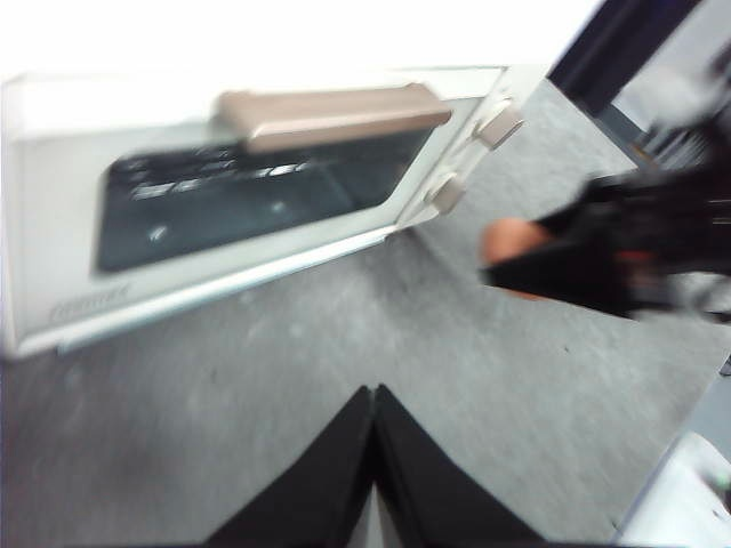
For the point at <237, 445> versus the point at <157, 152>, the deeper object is the point at <237, 445>.
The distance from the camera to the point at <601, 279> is 12 in.
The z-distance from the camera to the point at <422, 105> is 11 in.
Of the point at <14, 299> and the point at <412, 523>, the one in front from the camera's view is the point at <412, 523>.
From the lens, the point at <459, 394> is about 17 in away.
